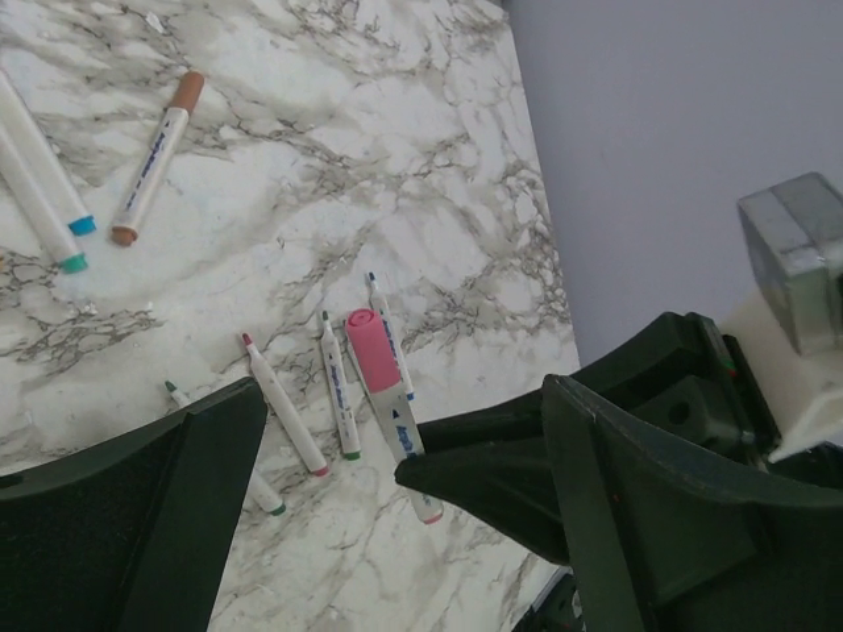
**In this image, is the pink cap at (364,325) less than 7.1 cm from the tips of the fingers? Return a boolean.**
True

**Tell the distance of the fingers tips to the white pen barrel at (57,237).**
~21.0 cm

